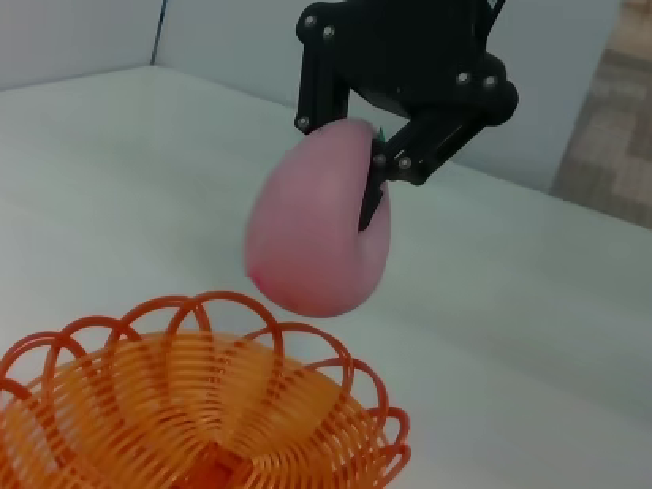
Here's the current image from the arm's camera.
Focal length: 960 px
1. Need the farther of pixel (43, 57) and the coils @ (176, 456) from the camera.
Pixel (43, 57).
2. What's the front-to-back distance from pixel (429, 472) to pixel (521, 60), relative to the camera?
~0.406 m.
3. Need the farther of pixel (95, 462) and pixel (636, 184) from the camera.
Pixel (636, 184).
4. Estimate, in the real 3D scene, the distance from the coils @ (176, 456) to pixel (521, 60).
~0.546 m.
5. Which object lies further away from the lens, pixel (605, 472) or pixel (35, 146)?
Pixel (35, 146).
